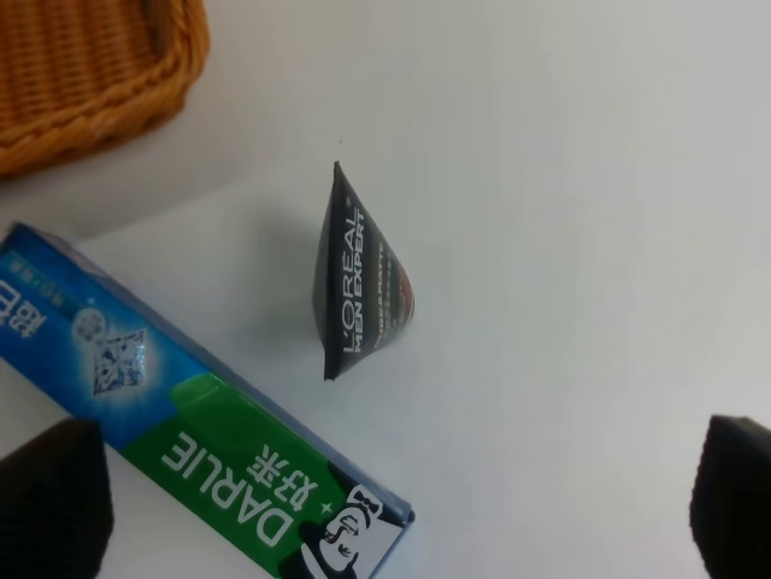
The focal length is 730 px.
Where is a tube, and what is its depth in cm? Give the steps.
Position in the image: (359, 284)
Edge pixels: (342, 170), (371, 354)
Apparent size = √((371 - 342)² + (354 - 170)²) = 186 px
Actual size ≈ 7.6 cm
Depth = focal length × actual size / apparent size = 730 × 7.6 / 186 = 29.8 cm
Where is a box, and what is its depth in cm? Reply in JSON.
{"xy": [206, 463], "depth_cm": 33.6}
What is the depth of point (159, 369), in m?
0.343
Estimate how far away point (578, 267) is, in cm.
37.8
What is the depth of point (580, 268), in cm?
37.8
